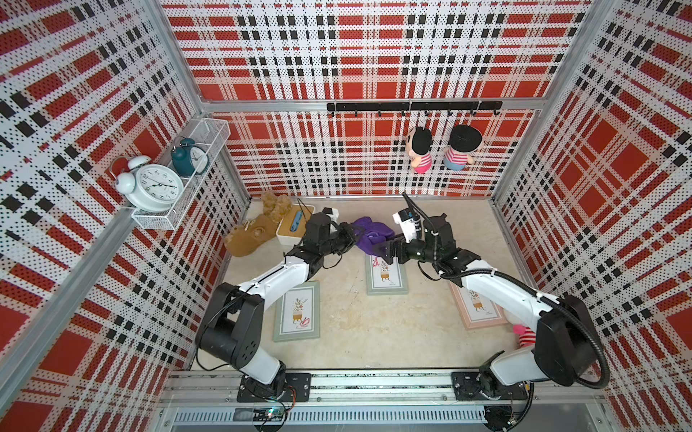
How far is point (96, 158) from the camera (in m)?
0.572
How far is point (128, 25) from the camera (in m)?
0.653
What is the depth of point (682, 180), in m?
0.551
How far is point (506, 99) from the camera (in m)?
0.917
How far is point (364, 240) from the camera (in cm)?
82.2
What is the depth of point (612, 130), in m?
0.694
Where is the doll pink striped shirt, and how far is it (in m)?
(418, 143), 0.968 m
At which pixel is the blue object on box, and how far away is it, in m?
(293, 228), 1.081 m
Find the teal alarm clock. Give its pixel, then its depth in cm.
(189, 159), 72.4 cm
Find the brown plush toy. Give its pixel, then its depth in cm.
(256, 231), 97.0 cm
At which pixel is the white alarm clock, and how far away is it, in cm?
(148, 187), 62.6 cm
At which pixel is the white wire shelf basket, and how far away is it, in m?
(211, 134), 0.922 m
